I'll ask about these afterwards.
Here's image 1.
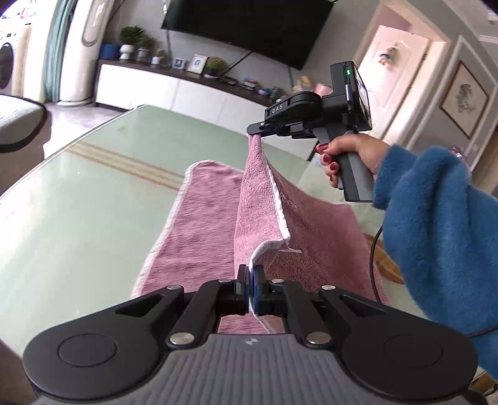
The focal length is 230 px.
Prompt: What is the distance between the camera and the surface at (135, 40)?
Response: 1.348m

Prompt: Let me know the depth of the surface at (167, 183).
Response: 0.345m

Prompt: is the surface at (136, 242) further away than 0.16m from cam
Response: yes

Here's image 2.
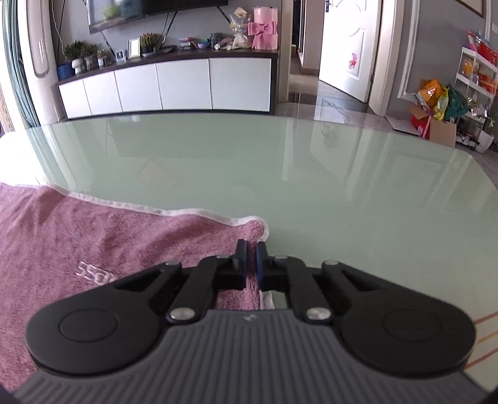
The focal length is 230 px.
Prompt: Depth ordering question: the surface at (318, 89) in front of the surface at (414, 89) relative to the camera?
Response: no

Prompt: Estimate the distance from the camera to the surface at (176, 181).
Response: 0.228m

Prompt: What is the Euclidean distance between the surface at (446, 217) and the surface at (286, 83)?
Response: 1.552m

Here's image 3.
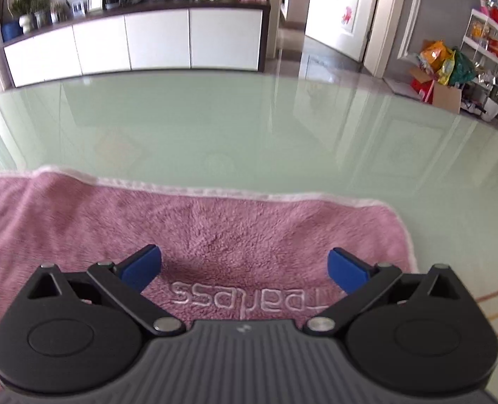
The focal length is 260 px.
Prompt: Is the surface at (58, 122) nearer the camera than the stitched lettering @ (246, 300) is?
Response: no

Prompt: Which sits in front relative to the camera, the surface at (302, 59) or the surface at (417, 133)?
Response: the surface at (417, 133)

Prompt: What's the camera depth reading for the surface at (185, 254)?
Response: 0.151m

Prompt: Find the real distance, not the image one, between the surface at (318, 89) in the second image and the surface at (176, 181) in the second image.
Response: 2.089m

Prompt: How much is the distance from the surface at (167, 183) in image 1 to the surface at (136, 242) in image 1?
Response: 0.131m

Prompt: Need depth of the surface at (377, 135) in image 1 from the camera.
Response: 2.108m

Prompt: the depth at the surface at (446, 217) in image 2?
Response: 0.185m

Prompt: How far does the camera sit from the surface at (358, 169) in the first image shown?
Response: 0.237m

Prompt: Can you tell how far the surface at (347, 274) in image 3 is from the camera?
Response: 0.106m

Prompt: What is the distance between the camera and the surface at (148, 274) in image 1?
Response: 0.218m

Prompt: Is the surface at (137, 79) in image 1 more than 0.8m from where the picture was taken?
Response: yes

